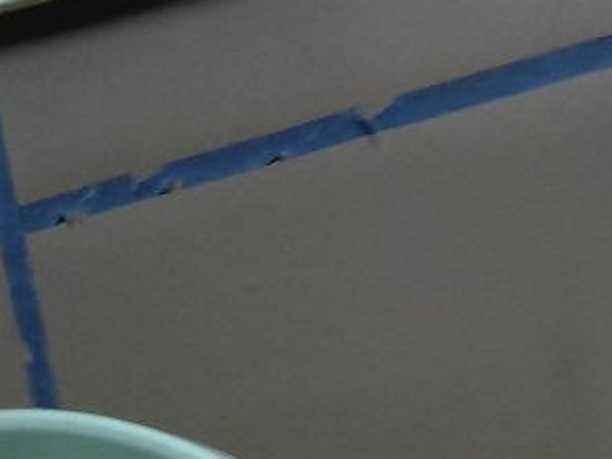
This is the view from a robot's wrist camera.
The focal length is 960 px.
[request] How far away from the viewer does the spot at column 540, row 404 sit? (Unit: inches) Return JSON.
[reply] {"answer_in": 11}
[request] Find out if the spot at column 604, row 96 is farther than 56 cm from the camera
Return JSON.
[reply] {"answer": false}
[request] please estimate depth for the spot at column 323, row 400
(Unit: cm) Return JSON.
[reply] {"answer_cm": 30}
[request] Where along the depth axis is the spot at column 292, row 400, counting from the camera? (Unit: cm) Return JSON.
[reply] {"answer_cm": 30}
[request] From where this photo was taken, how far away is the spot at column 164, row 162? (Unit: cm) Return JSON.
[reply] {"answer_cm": 32}
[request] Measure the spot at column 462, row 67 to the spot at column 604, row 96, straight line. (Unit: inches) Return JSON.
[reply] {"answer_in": 2}
